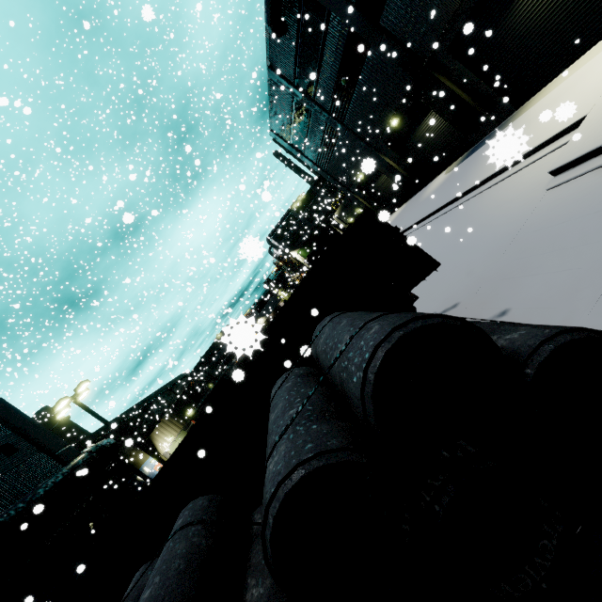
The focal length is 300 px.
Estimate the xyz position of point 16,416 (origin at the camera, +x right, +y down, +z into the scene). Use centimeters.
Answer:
(-1273, 516, 1347)

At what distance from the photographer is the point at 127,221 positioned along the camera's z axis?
3.86m

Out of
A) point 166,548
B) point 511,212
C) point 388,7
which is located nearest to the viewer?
point 166,548

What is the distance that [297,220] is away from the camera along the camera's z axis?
243ft

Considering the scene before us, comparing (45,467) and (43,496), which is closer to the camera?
(43,496)

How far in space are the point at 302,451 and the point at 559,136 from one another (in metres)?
11.7

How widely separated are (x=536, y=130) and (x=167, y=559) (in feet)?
47.5

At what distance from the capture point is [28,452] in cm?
1257

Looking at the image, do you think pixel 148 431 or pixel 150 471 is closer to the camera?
pixel 150 471

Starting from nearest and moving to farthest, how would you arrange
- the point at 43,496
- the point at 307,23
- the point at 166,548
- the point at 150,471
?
1. the point at 166,548
2. the point at 43,496
3. the point at 307,23
4. the point at 150,471

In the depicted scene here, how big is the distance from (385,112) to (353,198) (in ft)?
40.7

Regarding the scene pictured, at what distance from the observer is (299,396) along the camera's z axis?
2.64 metres

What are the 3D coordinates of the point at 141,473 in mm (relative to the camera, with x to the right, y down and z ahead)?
(-15775, 17078, 29781)

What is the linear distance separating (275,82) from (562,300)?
26479 millimetres

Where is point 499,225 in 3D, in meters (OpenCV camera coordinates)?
(5.74, -2.19, 8.69)

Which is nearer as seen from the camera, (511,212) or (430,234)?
(511,212)

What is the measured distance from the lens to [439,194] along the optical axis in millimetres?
16891

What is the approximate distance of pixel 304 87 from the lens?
74.0 ft

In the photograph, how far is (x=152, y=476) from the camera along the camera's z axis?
30.2 m

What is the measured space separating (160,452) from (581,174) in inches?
1592

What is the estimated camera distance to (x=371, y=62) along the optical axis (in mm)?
17078

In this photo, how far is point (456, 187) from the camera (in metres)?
14.6

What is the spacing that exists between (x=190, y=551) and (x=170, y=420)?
3602cm
